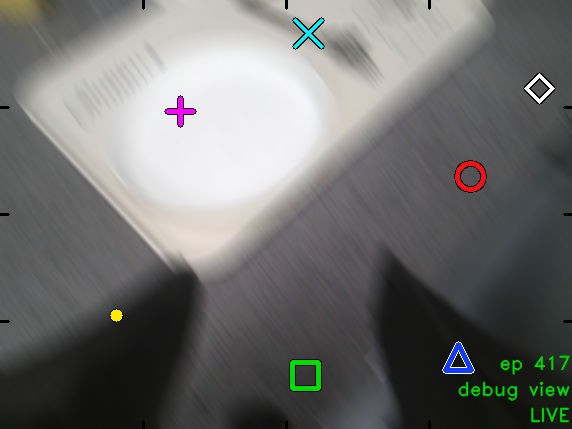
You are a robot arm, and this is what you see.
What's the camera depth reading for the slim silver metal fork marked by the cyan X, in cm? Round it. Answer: Around 43 cm.
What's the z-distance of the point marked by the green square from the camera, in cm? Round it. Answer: Depth: 27 cm.
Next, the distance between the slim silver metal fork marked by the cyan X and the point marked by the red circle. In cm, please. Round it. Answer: Around 21 cm.
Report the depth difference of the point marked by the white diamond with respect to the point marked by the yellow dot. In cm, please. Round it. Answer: Around 29 cm deeper.
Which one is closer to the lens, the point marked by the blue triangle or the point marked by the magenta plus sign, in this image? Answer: Looks like the point marked by the blue triangle.
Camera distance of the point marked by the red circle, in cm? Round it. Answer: Approximately 33 cm.
